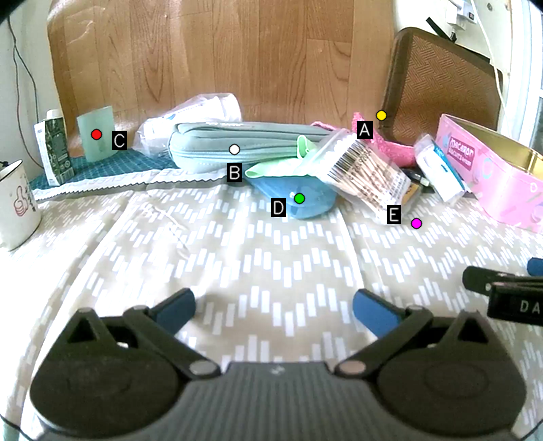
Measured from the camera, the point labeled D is 20.3 cm away.
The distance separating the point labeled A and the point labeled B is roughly 39.1 cm.
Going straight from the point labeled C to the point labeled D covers 41.5 cm.
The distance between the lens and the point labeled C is 35.7 cm.
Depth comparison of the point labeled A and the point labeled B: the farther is the point labeled A.
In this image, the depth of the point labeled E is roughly 20.9 cm.
